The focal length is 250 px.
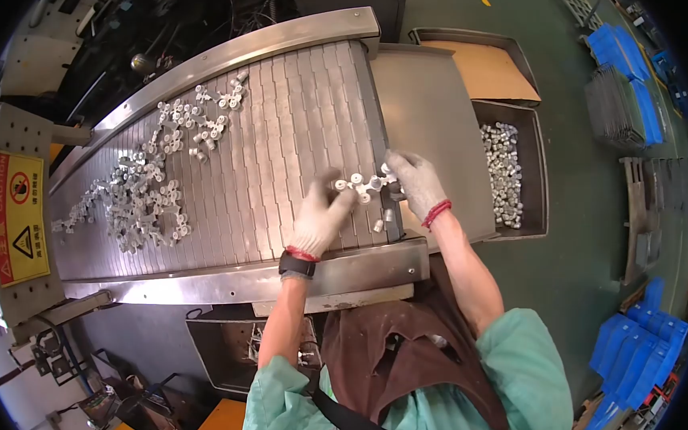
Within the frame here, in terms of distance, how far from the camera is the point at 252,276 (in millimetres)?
511

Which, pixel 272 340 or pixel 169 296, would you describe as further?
pixel 169 296

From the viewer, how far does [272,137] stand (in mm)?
524

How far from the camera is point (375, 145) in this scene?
0.51 m

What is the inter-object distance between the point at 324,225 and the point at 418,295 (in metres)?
0.28

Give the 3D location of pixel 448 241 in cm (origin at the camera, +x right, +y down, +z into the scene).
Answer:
(17.7, 4.3, 38.7)

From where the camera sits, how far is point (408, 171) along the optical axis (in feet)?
1.34

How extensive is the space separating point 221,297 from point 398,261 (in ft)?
1.40

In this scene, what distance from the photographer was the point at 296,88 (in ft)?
1.69

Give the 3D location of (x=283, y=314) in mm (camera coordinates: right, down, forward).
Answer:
(-99, 162, 368)

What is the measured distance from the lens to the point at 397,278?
1.614 feet

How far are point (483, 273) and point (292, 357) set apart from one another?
346 millimetres

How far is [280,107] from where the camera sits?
0.52 meters

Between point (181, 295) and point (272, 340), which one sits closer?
point (272, 340)

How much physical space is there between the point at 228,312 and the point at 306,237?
0.70 meters

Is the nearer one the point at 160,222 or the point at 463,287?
the point at 463,287

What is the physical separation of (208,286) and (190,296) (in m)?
0.07

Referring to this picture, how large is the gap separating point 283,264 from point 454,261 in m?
0.29

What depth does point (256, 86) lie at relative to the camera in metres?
0.52

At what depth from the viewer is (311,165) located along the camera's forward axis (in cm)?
52.0

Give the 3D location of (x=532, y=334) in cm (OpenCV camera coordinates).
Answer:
(21.2, 12.9, 18.8)
